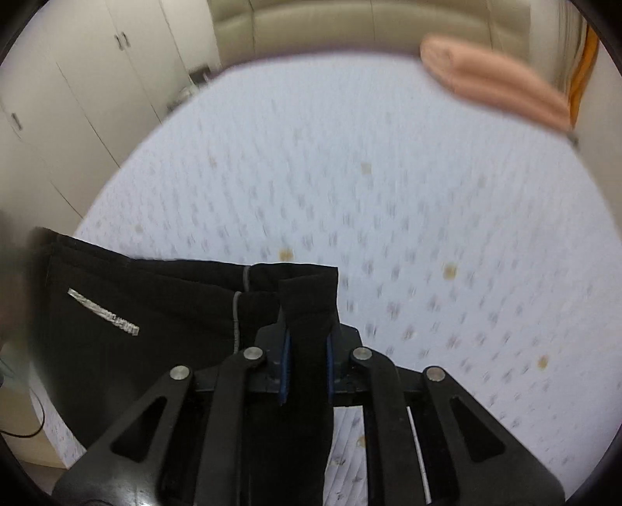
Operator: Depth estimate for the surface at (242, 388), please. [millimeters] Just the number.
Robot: 64
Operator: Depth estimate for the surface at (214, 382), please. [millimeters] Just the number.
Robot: 68
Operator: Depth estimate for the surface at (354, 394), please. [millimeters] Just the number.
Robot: 70
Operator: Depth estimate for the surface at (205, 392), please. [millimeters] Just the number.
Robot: 64
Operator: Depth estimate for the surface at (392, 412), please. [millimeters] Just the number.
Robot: 54
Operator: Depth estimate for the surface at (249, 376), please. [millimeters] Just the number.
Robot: 73
